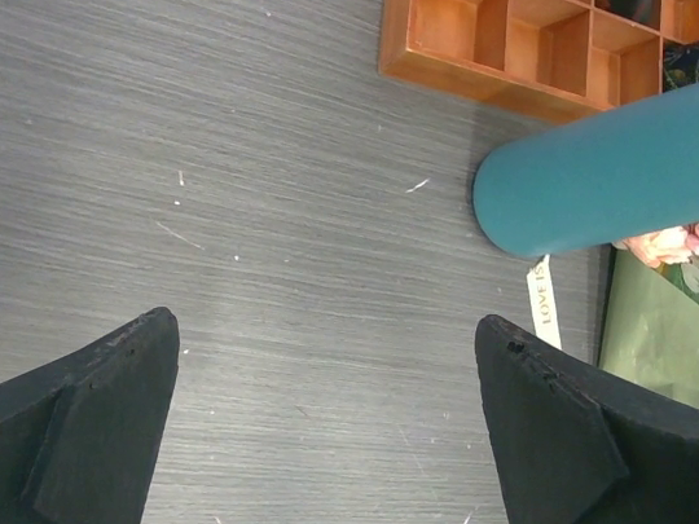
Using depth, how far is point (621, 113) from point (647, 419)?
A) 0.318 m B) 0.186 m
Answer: A)
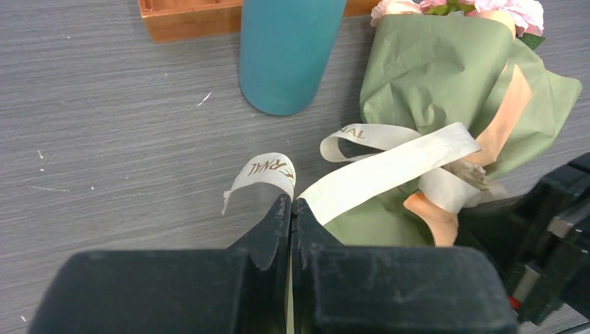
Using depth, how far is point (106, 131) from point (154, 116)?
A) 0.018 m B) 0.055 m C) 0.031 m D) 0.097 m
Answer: B)
